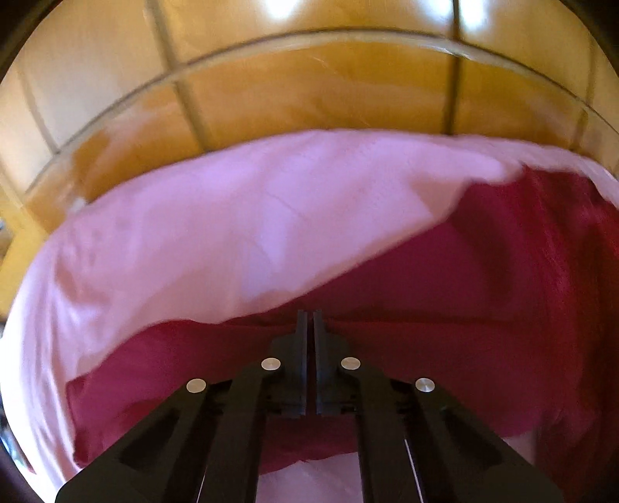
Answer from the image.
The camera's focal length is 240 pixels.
Along the viewing direction, how far away is the pink cloth seen at (231, 231), in cm?
Roughly 17.9 cm from the viewpoint.

What's the distance from my viewpoint to the point at (244, 339), in cm?
That's 12.7 cm.

Could you estimate how far the point at (218, 287) is from the camera, in cm?
15.2 cm, roughly.

Tell me how far it is between the point at (457, 200) and the pink cloth seen at (231, 231). In cm, please.
18.5 cm

What's the length of the vector from the point at (373, 325) to the point at (181, 295), in cm?
Approximately 13.0 cm.

The point at (407, 235): less than 10 cm from camera? Write 1 for yes and 0 for no.
0

Estimate how far the point at (407, 235) lies from the point at (244, 339) in the physical scene. In cm, please.
That's roughly 12.5 cm.

